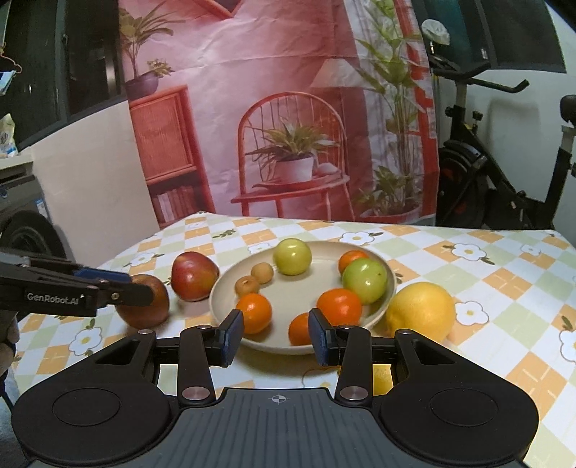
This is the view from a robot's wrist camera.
How far does the camera sit from the pink printed backdrop @ column 288, row 107? No need to be exact. Spell it out.
eighty-five centimetres
Depth reading at the beige plate @ column 324, row 252? No need to be exact. Spell it out.
thirty-six centimetres
Depth estimate for the yellow lemon @ column 420, row 311, please. No need to be exact. Spell it out.
eighteen centimetres
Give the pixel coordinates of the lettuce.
not in this picture
